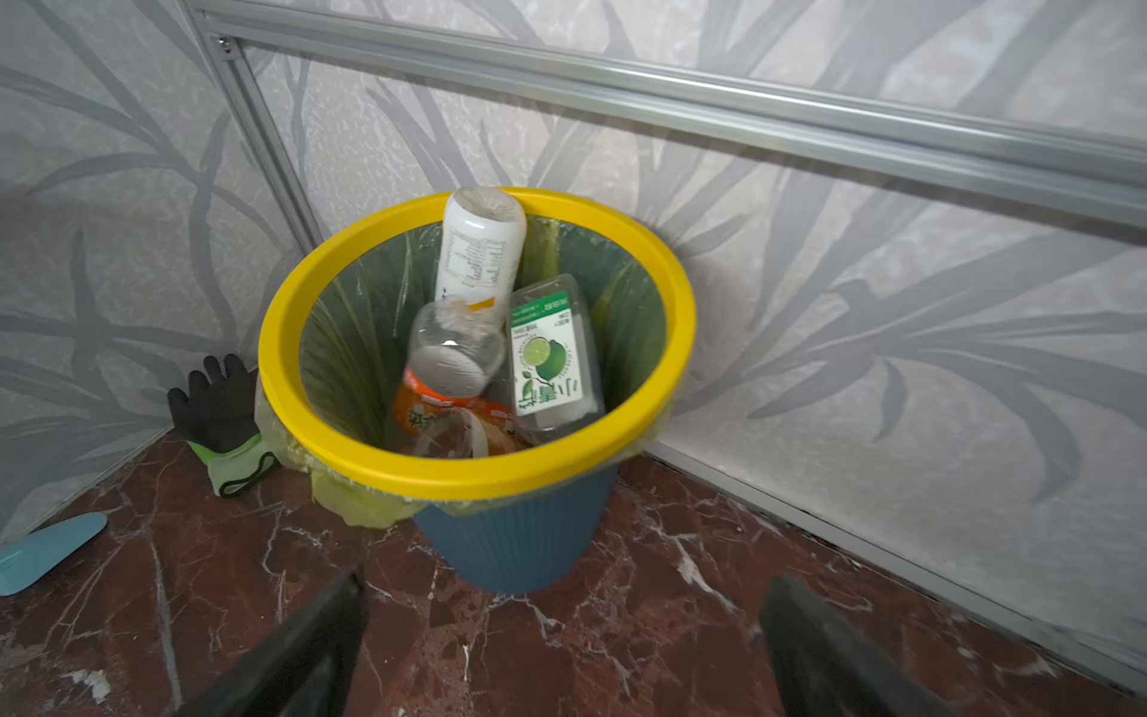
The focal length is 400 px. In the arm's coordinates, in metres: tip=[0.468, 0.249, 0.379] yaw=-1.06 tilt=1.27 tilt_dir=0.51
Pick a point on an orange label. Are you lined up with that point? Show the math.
Orange label: at (421, 389)
Going straight down, the gripper lands: below the picture
Error right in the picture ~ -0.090 m
Error up in the picture ~ 0.152 m
Picture right, in the arm's axes = (cos(yaw), sin(yaw)) = (cos(-1.06), sin(-1.06)) = (0.489, -0.872)
Picture up, in the arm's axes = (-sin(yaw), cos(yaw)) = (0.872, 0.489)
Move = error right * picture right + error up * picture up = -0.090 * (0.489, -0.872) + 0.152 * (0.872, 0.489) = (0.089, 0.153) m
Goal = tip + move = (0.468, 0.249) + (0.089, 0.153) = (0.557, 0.402) m
Length of the move = sqrt(0.089**2 + 0.153**2) = 0.177 m
Lined up (within 0.02 m)? 0.177 >= 0.02, so no
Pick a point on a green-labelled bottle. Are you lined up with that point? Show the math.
Green-labelled bottle: at (545, 354)
Going straight down, the gripper lands: below the picture
Error right in the picture ~ -0.007 m
Error up in the picture ~ 0.198 m
Picture right, in the arm's axes = (cos(yaw), sin(yaw)) = (cos(-1.06), sin(-1.06)) = (0.489, -0.872)
Picture up, in the arm's axes = (-sin(yaw), cos(yaw)) = (0.872, 0.489)
Move = error right * picture right + error up * picture up = -0.007 * (0.489, -0.872) + 0.198 * (0.872, 0.489) = (0.169, 0.103) m
Goal = tip + move = (0.468, 0.249) + (0.169, 0.103) = (0.637, 0.352) m
Length of the move = sqrt(0.169**2 + 0.103**2) = 0.198 m
Lined up (within 0.02 m)? 0.198 >= 0.02, so no
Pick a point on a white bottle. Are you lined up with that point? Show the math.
White bottle: at (482, 248)
Going straight down, the gripper lands: below the picture
Error right in the picture ~ -0.055 m
Error up in the picture ~ 0.247 m
Picture right, in the arm's axes = (cos(yaw), sin(yaw)) = (cos(-1.06), sin(-1.06)) = (0.489, -0.872)
Picture up, in the arm's axes = (-sin(yaw), cos(yaw)) = (0.872, 0.489)
Move = error right * picture right + error up * picture up = -0.055 * (0.489, -0.872) + 0.247 * (0.872, 0.489) = (0.188, 0.169) m
Goal = tip + move = (0.468, 0.249) + (0.188, 0.169) = (0.656, 0.418) m
Length of the move = sqrt(0.188**2 + 0.169**2) = 0.253 m
Lined up (within 0.02 m)? 0.253 >= 0.02, so no
